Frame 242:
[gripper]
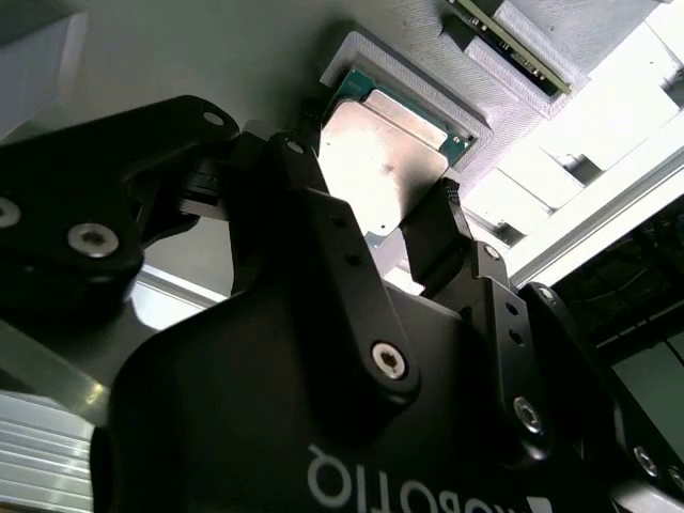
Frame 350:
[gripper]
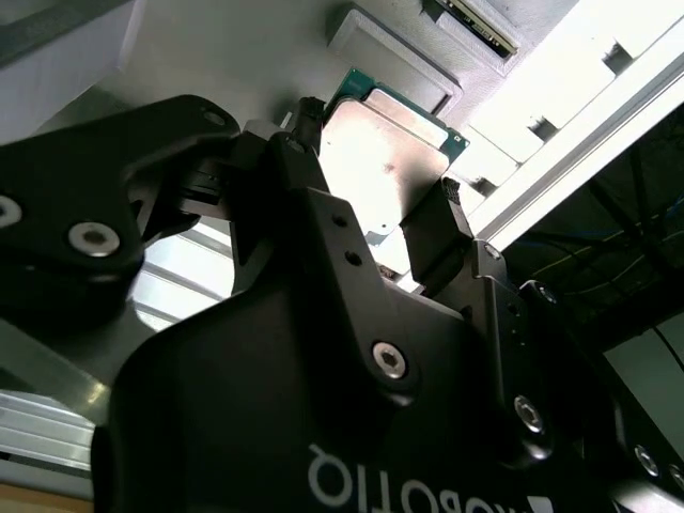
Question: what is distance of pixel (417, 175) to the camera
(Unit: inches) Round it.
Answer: Approx. 6 inches

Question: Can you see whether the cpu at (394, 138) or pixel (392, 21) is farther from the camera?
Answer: Pixel (392, 21)

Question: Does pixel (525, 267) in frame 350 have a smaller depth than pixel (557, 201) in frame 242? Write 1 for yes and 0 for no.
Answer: 0

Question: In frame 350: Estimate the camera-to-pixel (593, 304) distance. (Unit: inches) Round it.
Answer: Approx. 58 inches

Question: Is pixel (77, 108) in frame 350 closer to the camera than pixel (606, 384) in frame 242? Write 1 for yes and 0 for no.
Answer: 0

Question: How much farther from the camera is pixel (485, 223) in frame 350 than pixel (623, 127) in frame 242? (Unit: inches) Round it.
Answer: 3 inches

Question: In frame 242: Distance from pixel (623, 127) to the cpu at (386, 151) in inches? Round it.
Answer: Approx. 4 inches

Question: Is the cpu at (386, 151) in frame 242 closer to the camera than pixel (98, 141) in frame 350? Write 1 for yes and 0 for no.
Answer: 0

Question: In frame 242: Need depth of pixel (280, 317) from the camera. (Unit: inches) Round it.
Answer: Approx. 3 inches

